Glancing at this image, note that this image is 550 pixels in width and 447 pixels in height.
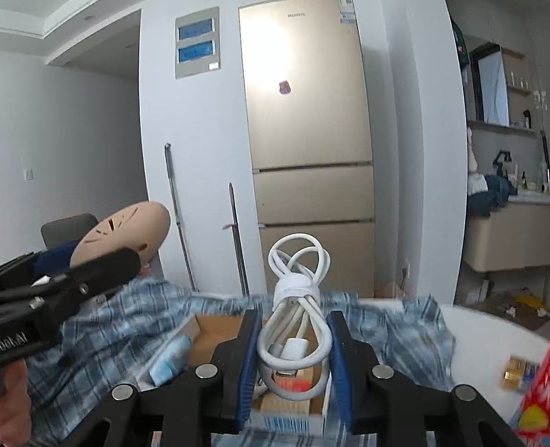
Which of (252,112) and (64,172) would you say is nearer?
(252,112)

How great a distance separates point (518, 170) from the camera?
1372mm

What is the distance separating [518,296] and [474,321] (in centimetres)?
189.4

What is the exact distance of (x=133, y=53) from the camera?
96.80 inches

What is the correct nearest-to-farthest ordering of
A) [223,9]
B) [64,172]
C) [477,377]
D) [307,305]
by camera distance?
[307,305] < [477,377] < [223,9] < [64,172]

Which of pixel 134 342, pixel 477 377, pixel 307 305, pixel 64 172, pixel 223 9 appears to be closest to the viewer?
pixel 307 305

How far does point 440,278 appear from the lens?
1.268 m

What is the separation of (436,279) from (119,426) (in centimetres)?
152.6

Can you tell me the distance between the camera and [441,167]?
3.726 feet

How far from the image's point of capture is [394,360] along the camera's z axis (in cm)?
31.3

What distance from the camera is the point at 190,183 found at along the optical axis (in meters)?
1.826

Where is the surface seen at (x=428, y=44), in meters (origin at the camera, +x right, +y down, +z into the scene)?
(0.708, -0.876, 0.991)

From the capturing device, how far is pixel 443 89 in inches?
40.93

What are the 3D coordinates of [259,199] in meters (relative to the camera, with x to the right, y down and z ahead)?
(-0.070, -0.105, 1.253)

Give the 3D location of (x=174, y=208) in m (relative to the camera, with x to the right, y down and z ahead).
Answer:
(-0.702, -0.114, 1.877)

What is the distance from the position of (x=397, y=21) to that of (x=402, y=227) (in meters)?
1.232

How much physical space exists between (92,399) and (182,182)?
168.2 centimetres

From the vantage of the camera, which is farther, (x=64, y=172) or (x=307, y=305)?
(x=64, y=172)

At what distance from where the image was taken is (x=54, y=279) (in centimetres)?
9.5

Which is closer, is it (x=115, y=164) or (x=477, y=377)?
(x=477, y=377)

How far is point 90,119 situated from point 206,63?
1.938 m

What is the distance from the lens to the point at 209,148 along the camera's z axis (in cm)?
174.3

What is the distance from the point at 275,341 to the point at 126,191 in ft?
11.933
